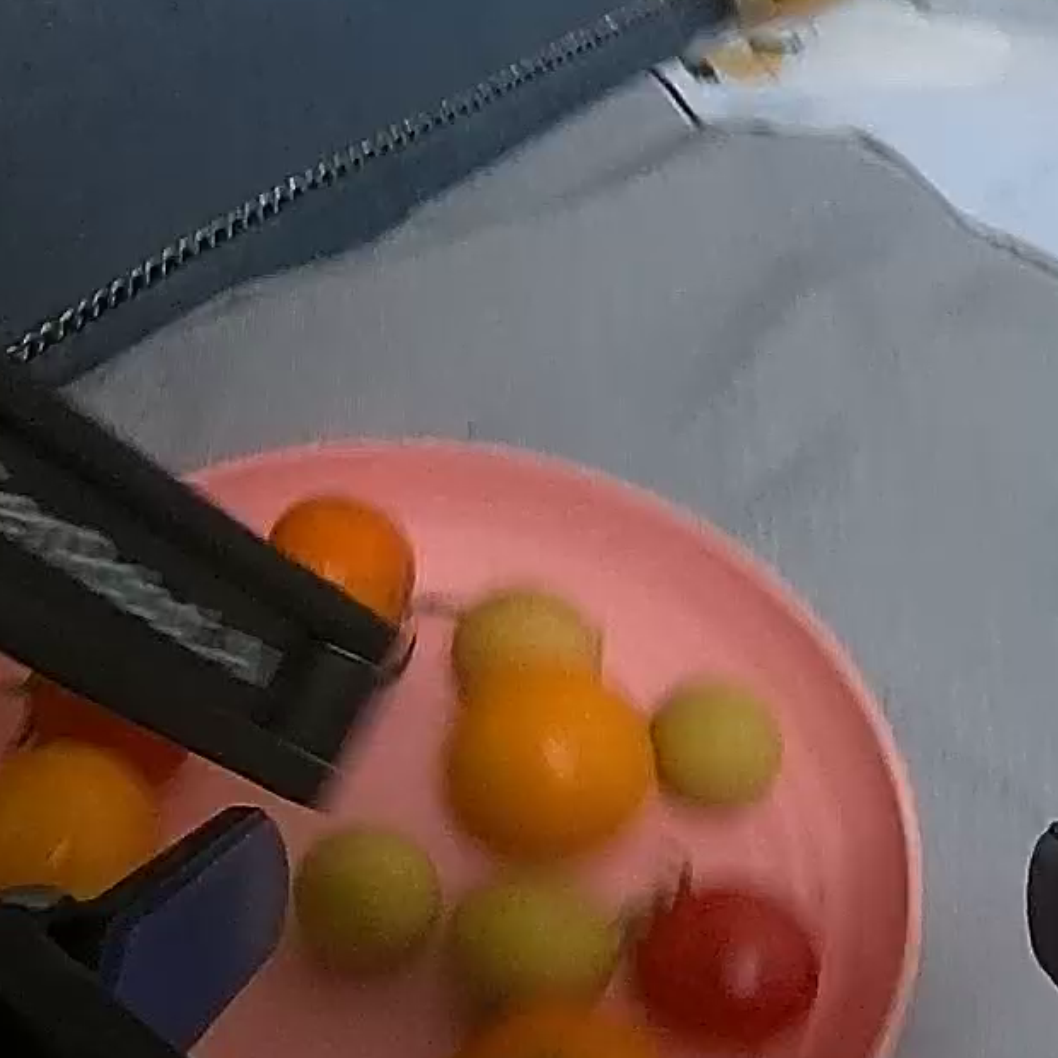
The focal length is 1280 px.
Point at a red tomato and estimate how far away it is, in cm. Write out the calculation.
Location: (727, 961)
Opposite edges: (637, 943), (816, 982)
Span in the image = √((816 - 637)² + (982 - 943)²) = 183 px
Physical span ≈ 3.2 cm
Distance from the camera = focal length × physical span / span in the image = 1280 × 3.2 / 183 = 22.4 cm
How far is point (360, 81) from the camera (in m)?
0.360
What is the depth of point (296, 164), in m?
0.351
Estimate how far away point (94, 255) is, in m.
0.300
